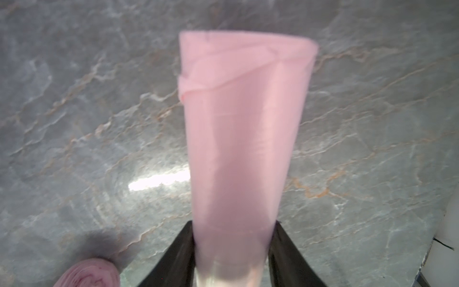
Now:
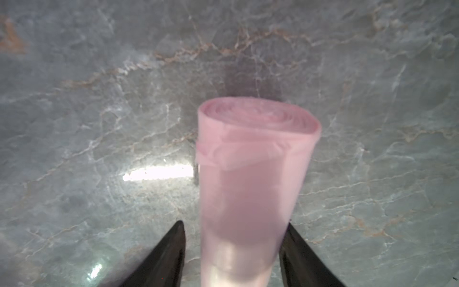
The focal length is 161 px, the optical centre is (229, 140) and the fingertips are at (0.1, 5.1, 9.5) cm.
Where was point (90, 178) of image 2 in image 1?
out of view
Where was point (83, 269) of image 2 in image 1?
[26, 265]
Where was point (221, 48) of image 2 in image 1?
out of view
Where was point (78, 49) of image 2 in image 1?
out of view
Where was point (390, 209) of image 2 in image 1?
[324, 161]
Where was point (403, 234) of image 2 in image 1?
[352, 191]
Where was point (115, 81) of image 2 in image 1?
out of view
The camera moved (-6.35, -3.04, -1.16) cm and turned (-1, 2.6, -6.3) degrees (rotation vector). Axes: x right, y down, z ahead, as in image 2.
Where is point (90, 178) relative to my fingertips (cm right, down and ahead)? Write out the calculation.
In image 1: out of view, so can't triangulate
Estimated depth ≈ 10.6 cm
Right of the camera = (x − centre x) × depth / focal length = (90 − 229) × 10.6 / 161 = -9.2 cm
Down from the camera = (y − centre y) × depth / focal length = (178 − 140) × 10.6 / 161 = 2.5 cm
Offset = (right, down, depth) − fingertips = (-9.2, 2.5, 10.6) − (0.1, 5.1, 9.5) = (-9.3, -2.6, 1.1) cm
Would closing now pinch that exact spot? no
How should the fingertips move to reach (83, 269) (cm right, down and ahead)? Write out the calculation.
In image 1: (26, 265)
Lens distortion: small
Corrected for the turn = (26, 265) rotated by (1, -2.6, 6.3) degrees = (-5, 244)
Disparity in x = -5 − 83 = -88 px
Pixels from centre = -5 − 229 = -234 px
Depth = (focal length × move right − pixels from centre × move ahead) / disparity = (161 × (-6.35) − (-234) × (-1.16)) / (-88) = (-1022.35 − 271.44) / (-88) = -1293.79 / (-88) = 14.7 cm
Right of the camera ≈ -13.4 cm
Down from the camera ≈ 11.0 cm
Offset = (right, down, depth) − fingertips = (-13.4, 11.0, 14.7) − (0.1, 5.1, 9.5) = (-13.5, 5.9, 5.2) cm
Would closing now pinch that exact spot? no
